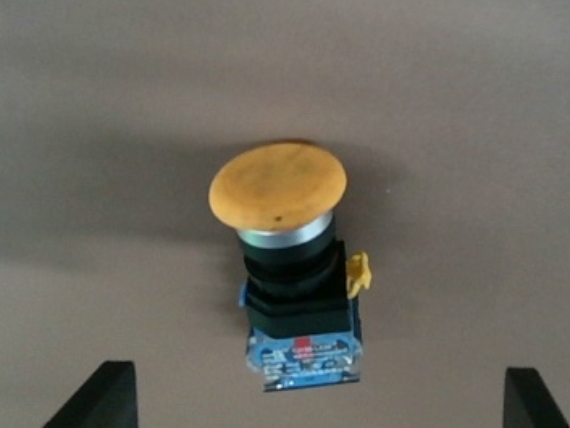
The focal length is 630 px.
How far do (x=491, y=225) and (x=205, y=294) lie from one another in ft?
0.329

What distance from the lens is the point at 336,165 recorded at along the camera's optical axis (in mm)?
178

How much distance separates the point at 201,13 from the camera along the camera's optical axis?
16.9 cm

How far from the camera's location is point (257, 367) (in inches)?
7.98

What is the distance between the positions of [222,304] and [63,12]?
0.108m

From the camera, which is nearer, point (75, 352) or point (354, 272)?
point (354, 272)

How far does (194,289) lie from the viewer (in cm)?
22.3

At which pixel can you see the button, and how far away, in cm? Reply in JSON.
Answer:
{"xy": [294, 264], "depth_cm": 17.9}

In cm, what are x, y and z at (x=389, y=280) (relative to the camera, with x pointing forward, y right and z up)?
(21.6, 3.7, -2.3)

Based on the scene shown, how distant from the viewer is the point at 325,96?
0.180 metres

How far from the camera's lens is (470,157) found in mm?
187

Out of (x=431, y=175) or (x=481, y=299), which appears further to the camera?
(x=481, y=299)

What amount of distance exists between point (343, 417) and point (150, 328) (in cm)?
8.4

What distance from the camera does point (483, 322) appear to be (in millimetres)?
224

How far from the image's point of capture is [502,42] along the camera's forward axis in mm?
166

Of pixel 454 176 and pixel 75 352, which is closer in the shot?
pixel 454 176

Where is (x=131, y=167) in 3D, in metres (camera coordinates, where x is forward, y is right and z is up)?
(0.197, -0.046, 0.015)

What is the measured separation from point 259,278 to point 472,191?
72mm
